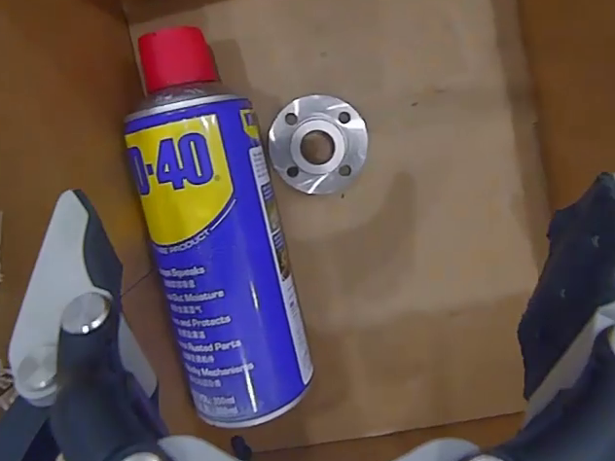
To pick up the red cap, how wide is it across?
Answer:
1.3 in.
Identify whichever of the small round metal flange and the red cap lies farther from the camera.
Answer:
The small round metal flange.
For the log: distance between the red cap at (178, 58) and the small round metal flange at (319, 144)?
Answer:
3.4 in.
